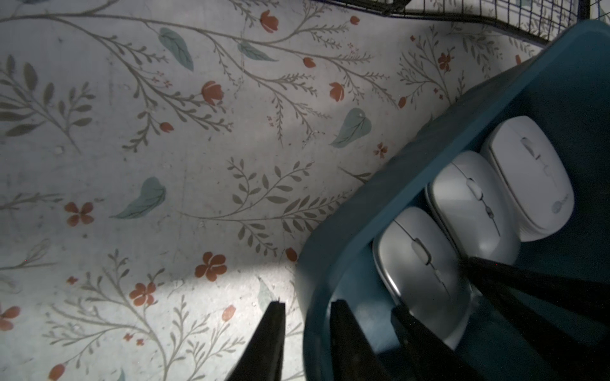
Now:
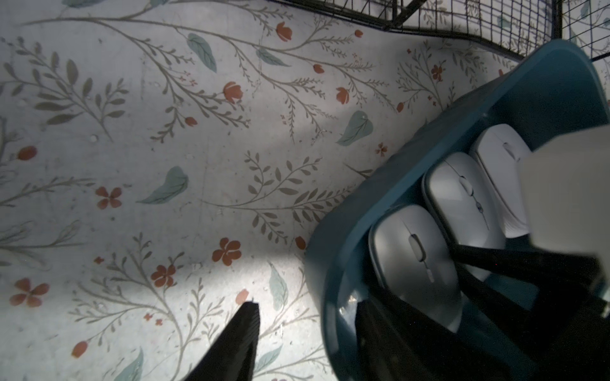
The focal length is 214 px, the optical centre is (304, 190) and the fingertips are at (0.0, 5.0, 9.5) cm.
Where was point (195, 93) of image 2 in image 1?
[170, 95]
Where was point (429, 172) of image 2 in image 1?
[433, 176]
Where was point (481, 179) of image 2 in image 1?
[494, 180]
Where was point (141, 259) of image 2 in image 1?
[118, 277]
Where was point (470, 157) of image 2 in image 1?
[481, 156]
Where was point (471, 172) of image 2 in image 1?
[481, 173]
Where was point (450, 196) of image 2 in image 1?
[456, 201]
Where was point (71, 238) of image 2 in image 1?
[41, 258]
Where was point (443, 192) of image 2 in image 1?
[449, 197]
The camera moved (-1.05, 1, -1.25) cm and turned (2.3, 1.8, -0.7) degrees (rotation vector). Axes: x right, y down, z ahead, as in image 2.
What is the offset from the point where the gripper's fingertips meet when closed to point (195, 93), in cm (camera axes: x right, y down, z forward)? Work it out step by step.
Same point in image 1: (170, 95)
Lens distortion: small
With the camera's turn undone = (170, 95) rotated by (-2.3, -1.8, 0.7) degrees = (164, 102)
Parallax in x = 164 - 195 = -31 px
Pixels from centre = 164 - 304 = -140 px
Depth = (focal length * move right - pixels from centre * move ahead) / parallax = (214 * (-1.05) - (-140) * (-1.25)) / (-31) = (-224.7 - 175) / (-31) = -399.7 / (-31) = 12.9 cm
Right of the camera ≈ -6.5 cm
Down from the camera ≈ -5.5 cm
Offset = (right, down, depth) - fingertips = (-6.5, -5.5, 12.9) - (0.0, 5.0, 9.5) = (-6.5, -10.5, 3.4) cm
Between the fingers? no
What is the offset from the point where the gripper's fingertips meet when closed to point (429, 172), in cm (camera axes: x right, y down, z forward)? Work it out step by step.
Same point in image 1: (433, 176)
Lens distortion: small
With the camera's turn undone = (433, 176) rotated by (-2.3, -1.8, 0.7) degrees = (424, 186)
Parallax in y = 186 - 172 = 14 px
Pixels from centre = 186 - 190 = -4 px
Depth = (focal length * move down - pixels from centre * move ahead) / parallax = (214 * 1 - (-4) * (-1.25)) / 14 = (214 - 5) / 14 = 209 / 14 = 14.9 cm
Right of the camera ≈ 8.7 cm
Down from the camera ≈ -1.1 cm
Offset = (right, down, depth) - fingertips = (8.7, -1.1, 14.9) - (0.0, 5.0, 9.5) = (8.7, -6.1, 5.4) cm
Between the fingers? no
